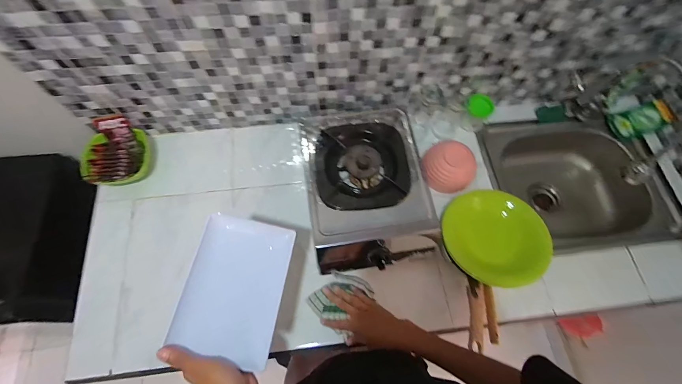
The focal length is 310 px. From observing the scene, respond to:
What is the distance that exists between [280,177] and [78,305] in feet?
1.75

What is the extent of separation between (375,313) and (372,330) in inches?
1.30

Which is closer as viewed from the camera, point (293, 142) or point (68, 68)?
point (68, 68)

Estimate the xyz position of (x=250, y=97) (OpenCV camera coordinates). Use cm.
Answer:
(-22.9, -23.7, 77.9)

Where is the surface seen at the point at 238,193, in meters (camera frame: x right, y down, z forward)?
(-0.265, 0.004, 0.803)

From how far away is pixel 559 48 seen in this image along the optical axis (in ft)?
2.43

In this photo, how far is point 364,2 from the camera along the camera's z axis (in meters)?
0.58

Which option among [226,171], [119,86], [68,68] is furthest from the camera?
[226,171]

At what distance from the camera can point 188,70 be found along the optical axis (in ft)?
2.23

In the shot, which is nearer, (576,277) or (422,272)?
(422,272)

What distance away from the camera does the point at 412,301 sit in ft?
2.54

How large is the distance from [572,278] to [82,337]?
1254 mm

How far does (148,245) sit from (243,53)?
1.632ft

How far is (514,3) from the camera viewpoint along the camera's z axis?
2.001 ft

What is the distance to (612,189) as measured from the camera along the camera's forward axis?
3.061 feet

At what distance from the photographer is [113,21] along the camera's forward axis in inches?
21.94

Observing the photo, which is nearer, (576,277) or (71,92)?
(71,92)

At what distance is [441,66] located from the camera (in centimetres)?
75.0

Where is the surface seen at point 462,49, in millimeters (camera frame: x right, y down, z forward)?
(280, -327, 712)

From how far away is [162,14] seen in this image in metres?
0.55

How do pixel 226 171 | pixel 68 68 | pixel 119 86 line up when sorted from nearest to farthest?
pixel 68 68
pixel 119 86
pixel 226 171

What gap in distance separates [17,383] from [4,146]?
97.4cm

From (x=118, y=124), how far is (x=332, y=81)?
0.55 metres
